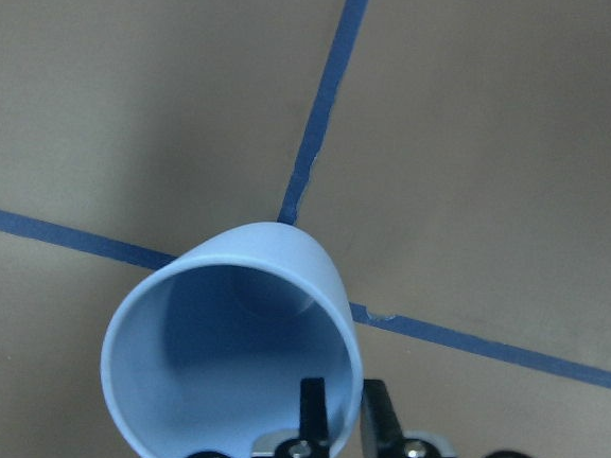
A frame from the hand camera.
Input: Depth of pixel (590, 427) from the viewer, in cm? No need to be exact.
Output: 29 centimeters
Input: Please report the distance between the lens and pixel (474, 88). In cm, please. No need to be exact.
Output: 24 centimeters
Input: What's the distance to pixel (332, 295) from the camera position, in cm? No need to be exact.
Output: 15 centimeters
Input: Now determine: pixel (380, 386) or pixel (28, 383), which is farther from the camera?
Output: pixel (28, 383)
